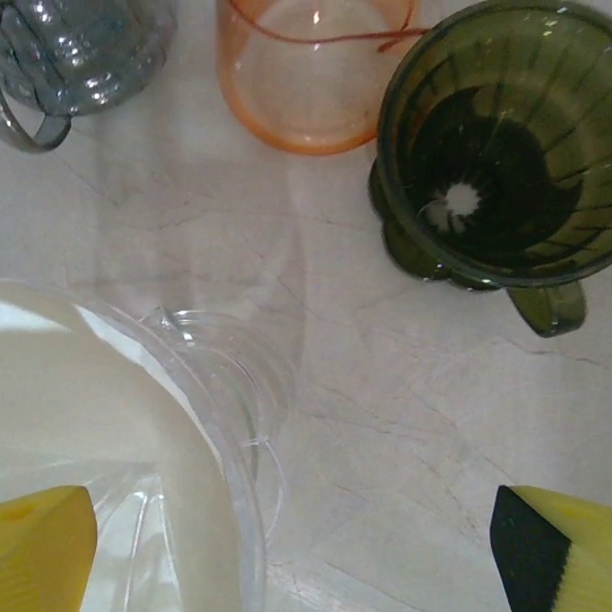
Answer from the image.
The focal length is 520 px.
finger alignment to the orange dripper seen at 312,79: 11mm to the right, 65mm up.
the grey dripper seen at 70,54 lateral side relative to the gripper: Left.
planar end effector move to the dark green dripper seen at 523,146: 106mm to the right, 39mm up.
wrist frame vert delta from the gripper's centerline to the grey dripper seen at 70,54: 77mm up.
